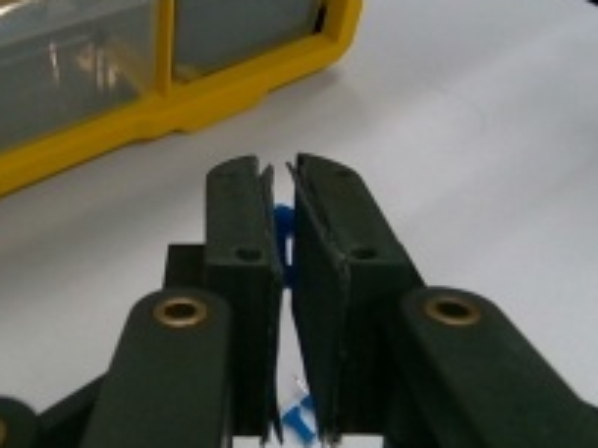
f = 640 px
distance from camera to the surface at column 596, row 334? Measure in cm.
Approximately 31.3cm.
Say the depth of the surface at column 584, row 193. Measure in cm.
Approximately 37.7cm.
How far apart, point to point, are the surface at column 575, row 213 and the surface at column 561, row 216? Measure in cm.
Approximately 0.9cm.
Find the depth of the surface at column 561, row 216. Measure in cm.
Approximately 36.1cm.
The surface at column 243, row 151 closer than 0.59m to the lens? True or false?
True.
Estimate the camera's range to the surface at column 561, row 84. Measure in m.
Approximately 0.448m.
